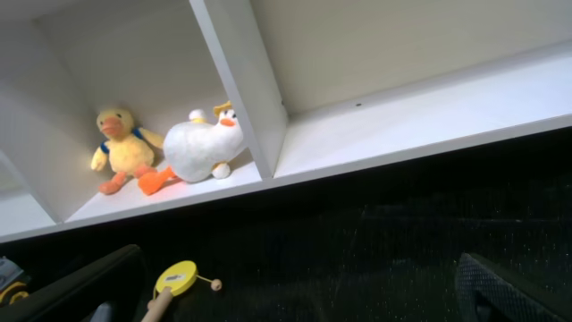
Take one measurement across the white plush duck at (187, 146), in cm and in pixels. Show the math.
Real size: about 7.4 cm
Endpoints: (181, 123), (196, 181)
Size in pixels = sqrt((196 - 181)^2 + (181 - 123)^2) = 60 px
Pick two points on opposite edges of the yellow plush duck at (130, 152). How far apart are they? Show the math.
Real size: about 8.7 cm
Endpoints: (97, 148), (154, 155)
Size in pixels = sqrt((154 - 97)^2 + (155 - 148)^2) = 57 px
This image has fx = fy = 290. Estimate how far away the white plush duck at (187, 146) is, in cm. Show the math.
Depth = focal length * real size / size in pixels = 290 * 7.4 / 60 = 35.8 cm
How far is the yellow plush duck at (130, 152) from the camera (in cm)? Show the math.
Depth = focal length * real size / size in pixels = 290 * 8.7 / 57 = 44.3 cm
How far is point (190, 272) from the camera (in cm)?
35.2
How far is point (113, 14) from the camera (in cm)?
41.3
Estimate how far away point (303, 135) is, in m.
0.401
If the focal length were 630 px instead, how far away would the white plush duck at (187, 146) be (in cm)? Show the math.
Depth = focal length * real size / size in pixels = 630 * 7.4 / 60 = 77.7 cm
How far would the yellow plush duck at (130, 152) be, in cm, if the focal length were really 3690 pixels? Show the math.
Depth = focal length * real size / size in pixels = 3690 * 8.7 / 57 = 563.2 cm
